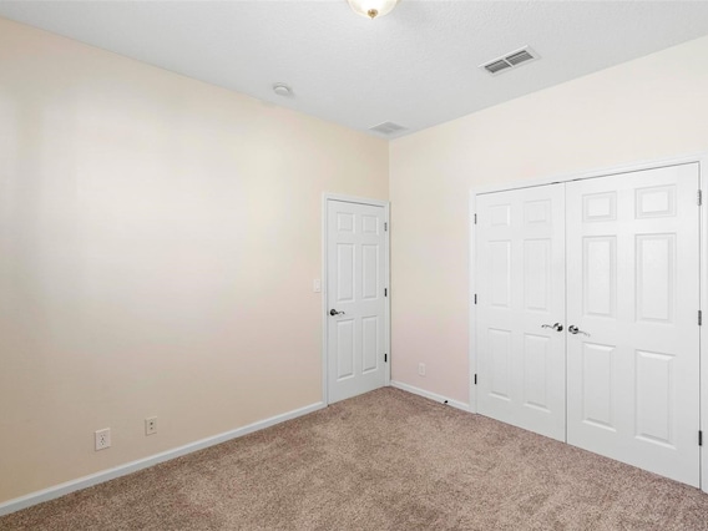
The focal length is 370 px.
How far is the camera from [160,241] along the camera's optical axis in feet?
9.11

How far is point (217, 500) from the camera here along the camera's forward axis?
2.32m

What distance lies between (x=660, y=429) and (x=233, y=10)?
12.6 ft

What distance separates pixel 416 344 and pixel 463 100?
8.28 feet

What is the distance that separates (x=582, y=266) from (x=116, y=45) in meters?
3.71

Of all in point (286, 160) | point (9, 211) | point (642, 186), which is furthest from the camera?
point (286, 160)

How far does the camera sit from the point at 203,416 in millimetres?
2996

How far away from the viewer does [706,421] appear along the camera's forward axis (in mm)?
2370

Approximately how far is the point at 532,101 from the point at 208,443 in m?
3.93

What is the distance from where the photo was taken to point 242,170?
323 cm

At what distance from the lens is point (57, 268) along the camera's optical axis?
2.38m

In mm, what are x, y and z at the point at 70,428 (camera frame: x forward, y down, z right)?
(2414, 1051, -1832)

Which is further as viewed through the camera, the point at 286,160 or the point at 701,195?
the point at 286,160

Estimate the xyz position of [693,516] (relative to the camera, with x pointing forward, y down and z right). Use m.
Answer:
(2.13, 1.45, 1.96)

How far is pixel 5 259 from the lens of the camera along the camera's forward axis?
7.27ft

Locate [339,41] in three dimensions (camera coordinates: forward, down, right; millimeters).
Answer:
(2413, -1451, -93)

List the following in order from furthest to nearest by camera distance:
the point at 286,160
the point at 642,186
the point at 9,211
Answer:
the point at 286,160
the point at 642,186
the point at 9,211

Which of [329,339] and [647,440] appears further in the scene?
[329,339]

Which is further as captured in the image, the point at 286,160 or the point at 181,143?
the point at 286,160

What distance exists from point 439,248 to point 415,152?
1133 mm

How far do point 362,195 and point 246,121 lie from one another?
1.45 metres

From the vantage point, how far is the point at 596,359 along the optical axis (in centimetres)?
285

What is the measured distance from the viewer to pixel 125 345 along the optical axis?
8.61ft
